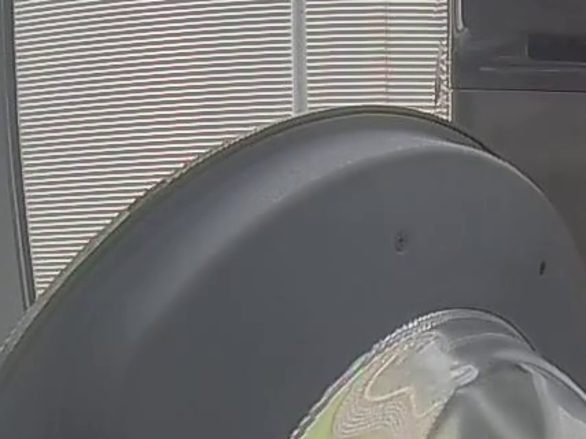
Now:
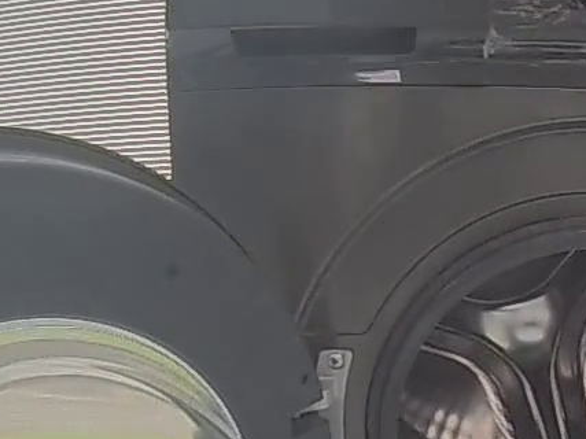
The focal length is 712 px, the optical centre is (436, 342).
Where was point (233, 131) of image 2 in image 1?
[520, 132]
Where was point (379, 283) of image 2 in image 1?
out of view
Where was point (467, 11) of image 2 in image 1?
out of view
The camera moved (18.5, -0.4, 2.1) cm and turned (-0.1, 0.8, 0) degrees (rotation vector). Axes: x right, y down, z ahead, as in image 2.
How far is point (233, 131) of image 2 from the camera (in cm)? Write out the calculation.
In image 1: (520, 132)
Lens distortion: too large to triangulate
Depth by eye: about 45.4 cm
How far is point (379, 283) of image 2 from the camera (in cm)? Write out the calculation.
In image 1: out of view, so can't triangulate
Depth by eye: about 49.3 cm
